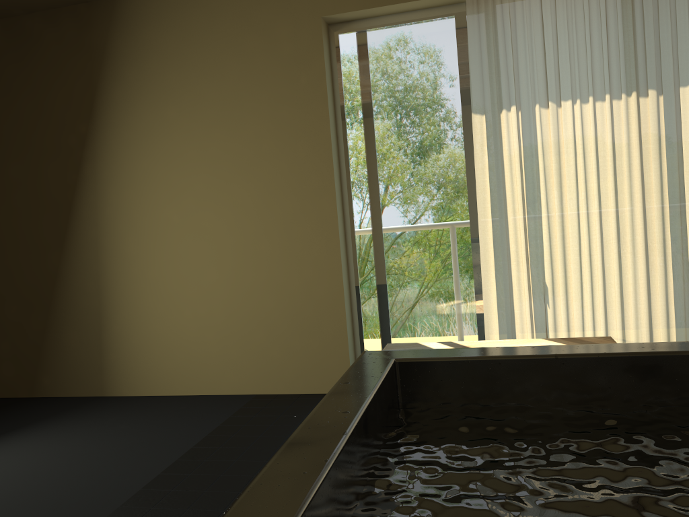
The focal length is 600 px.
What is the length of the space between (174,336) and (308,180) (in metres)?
1.39

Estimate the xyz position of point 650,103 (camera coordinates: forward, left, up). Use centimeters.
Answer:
(320, -164, 78)

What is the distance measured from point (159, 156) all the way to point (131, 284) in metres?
0.88

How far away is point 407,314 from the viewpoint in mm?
3779

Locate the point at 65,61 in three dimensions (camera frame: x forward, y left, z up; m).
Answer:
(4.03, 1.89, 1.27)

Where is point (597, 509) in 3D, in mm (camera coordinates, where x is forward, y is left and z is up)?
(855, -362, -373)

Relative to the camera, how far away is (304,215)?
12.2ft

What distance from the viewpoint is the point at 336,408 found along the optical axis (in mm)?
1051

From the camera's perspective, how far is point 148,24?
3.87 m

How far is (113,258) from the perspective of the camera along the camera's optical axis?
159 inches

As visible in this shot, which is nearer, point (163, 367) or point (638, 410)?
point (638, 410)

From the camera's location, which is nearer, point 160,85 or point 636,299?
point 636,299

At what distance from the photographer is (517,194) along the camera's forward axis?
3383 millimetres

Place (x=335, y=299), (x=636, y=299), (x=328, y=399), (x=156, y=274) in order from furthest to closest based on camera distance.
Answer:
(x=156, y=274), (x=335, y=299), (x=636, y=299), (x=328, y=399)

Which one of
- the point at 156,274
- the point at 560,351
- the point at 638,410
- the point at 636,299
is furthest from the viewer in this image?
the point at 156,274

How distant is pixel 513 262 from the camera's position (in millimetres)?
3406

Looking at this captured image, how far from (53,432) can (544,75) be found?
3.44 m

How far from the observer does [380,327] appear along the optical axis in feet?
12.6

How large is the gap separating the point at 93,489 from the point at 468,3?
10.2 feet

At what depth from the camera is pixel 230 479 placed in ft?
8.49

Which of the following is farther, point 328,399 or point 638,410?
point 638,410

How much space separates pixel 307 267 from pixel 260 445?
1173mm

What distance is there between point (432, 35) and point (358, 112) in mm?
644
